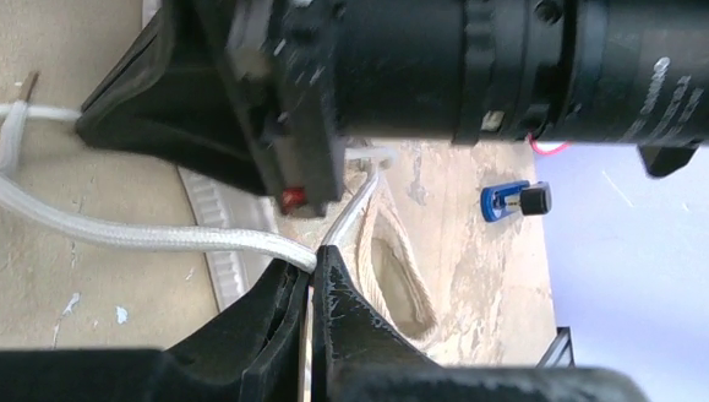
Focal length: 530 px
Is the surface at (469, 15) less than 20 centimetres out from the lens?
yes
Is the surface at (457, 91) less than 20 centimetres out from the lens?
yes
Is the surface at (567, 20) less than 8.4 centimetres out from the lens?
no
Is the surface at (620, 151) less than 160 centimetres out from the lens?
yes
